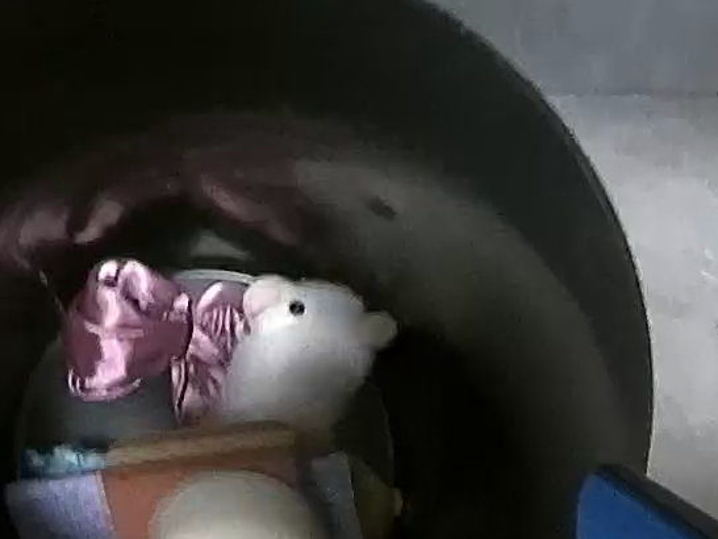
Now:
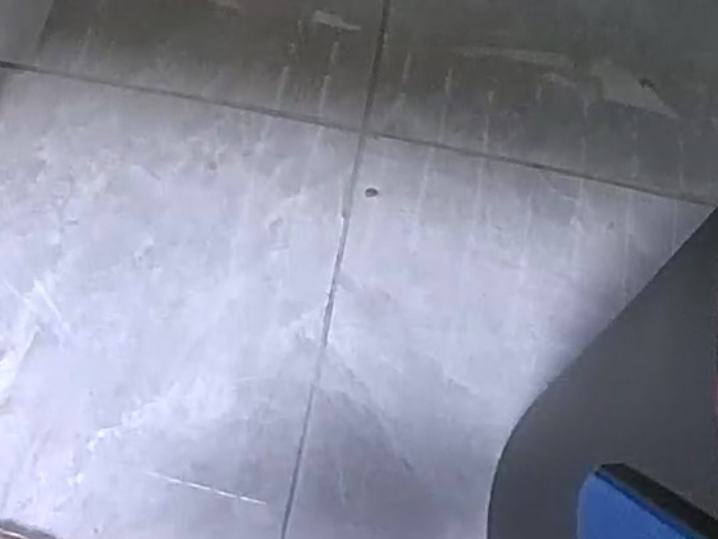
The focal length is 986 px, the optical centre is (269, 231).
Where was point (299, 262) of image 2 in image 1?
out of view
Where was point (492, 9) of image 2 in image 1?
out of view
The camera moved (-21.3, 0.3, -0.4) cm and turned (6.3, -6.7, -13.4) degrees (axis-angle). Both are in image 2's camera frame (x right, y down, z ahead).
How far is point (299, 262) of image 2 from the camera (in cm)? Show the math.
Same point in image 1: out of view, so can't triangulate
Depth by eye: about 52.0 cm
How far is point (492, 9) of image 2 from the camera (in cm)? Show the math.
Same point in image 1: out of view, so can't triangulate
Depth by eye: about 58.7 cm
